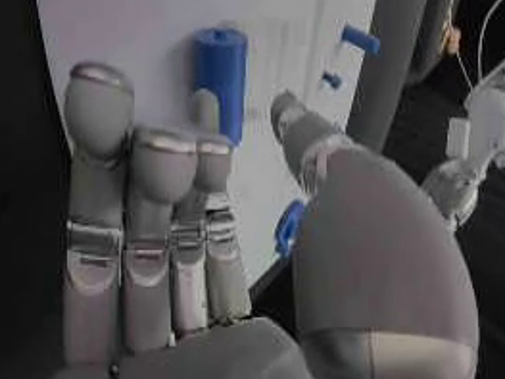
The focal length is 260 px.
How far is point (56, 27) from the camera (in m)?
0.092
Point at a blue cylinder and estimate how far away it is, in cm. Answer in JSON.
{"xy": [219, 56], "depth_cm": 13.1}
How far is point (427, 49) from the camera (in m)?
1.139
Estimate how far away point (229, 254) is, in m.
0.116
